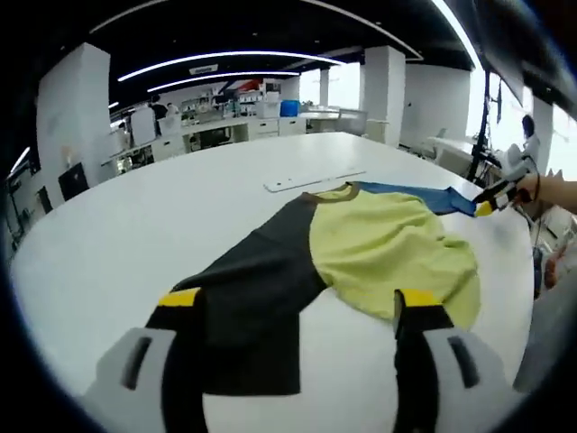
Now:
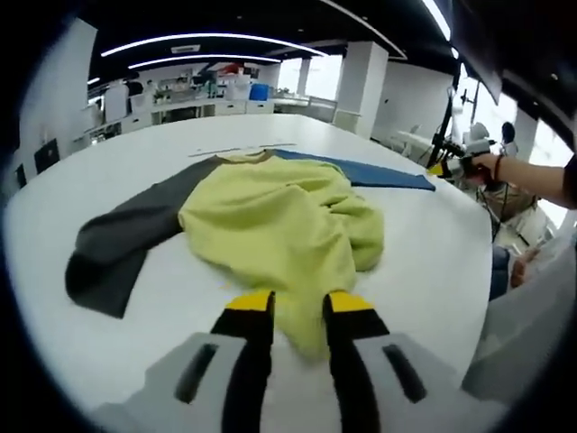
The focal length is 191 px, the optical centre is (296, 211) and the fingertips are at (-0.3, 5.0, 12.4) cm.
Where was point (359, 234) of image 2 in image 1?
[466, 265]
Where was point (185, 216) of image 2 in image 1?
[327, 272]
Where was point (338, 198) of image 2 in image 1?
[442, 235]
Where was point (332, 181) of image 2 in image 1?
[427, 217]
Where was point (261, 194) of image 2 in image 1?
[384, 238]
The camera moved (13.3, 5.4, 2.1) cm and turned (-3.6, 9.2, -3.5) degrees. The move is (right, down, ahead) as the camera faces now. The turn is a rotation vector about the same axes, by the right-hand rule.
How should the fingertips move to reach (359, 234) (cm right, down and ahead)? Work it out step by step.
In image 1: (466, 265)
Lens distortion: too large to triangulate
Depth by eye ≈ 19.2 cm
Right of the camera ≈ 6.6 cm
Down from the camera ≈ 2.4 cm
From the fingertips = (right, down, depth) - fingertips = (6.6, 2.4, 19.2) - (-0.3, 5.0, 12.4) = (6.9, -2.6, 6.8) cm
Is that point where the fingertips would close? no
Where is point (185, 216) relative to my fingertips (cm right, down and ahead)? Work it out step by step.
In image 1: (327, 272)
Lens distortion: too large to triangulate
Depth by eye ≈ 19.9 cm
Right of the camera ≈ -13.3 cm
Down from the camera ≈ 0.6 cm
From the fingertips = (right, down, depth) - fingertips = (-13.3, 0.6, 19.9) - (-0.3, 5.0, 12.4) = (-13.0, -4.4, 7.5) cm
Is that point where the fingertips would close? no
